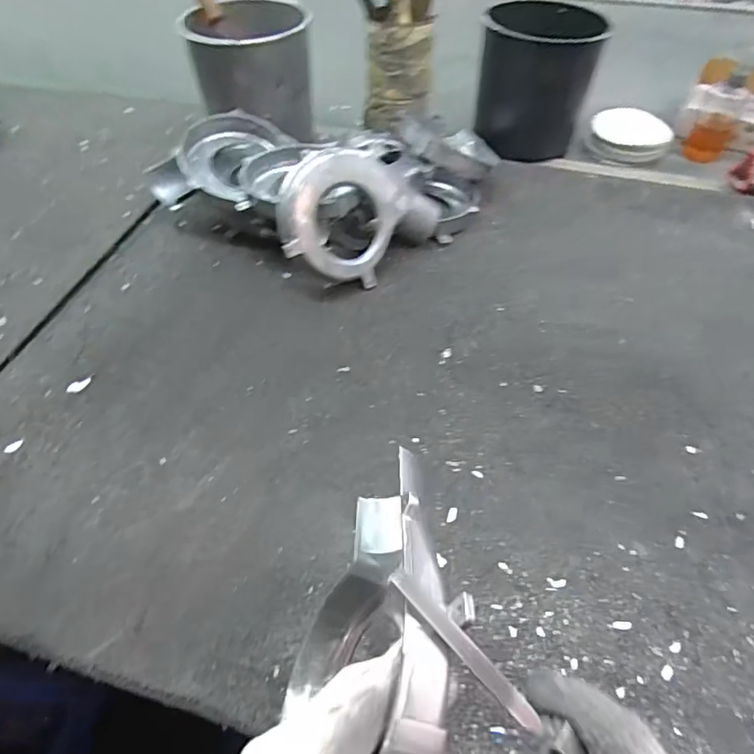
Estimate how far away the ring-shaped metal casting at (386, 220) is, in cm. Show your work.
Edge pixels: (289, 171), (424, 241)
Actual span ~ 17.8 cm
Span in the image = sqrt((424 - 289)**2 + (241 - 171)**2) = 152 px
Focal length ~ 530 px
Distance from the camera = focal length * actual span / span in the image = 530 * 17.8 / 152 = 62.1 cm
